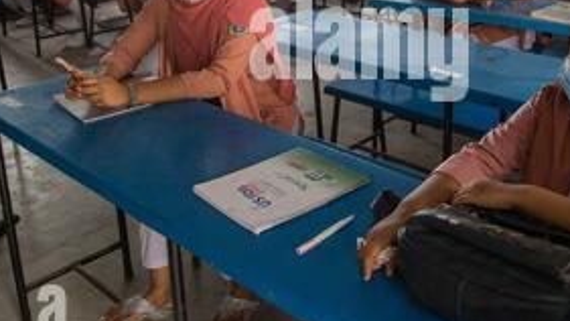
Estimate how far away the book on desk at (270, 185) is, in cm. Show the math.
Edge pixels: (192, 190), (369, 179)
Actual span across the view ≈ 39.1 cm
Span in pixels = √((369 − 192)² + (190 − 179)²) = 177 px
Focal length ≈ 690 px
Distance = focal length × actual span ÷ span in pixels = 690 × 39.1 ÷ 177 = 152.4 cm
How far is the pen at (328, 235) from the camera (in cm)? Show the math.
Edge pixels: (296, 253), (354, 216)
Actual span across the view ≈ 13.3 cm
Span in pixels = √((354 − 296)² + (253 − 216)²) = 69 px
Distance = focal length × actual span ÷ span in pixels = 690 × 13.3 ÷ 69 = 133.0 cm
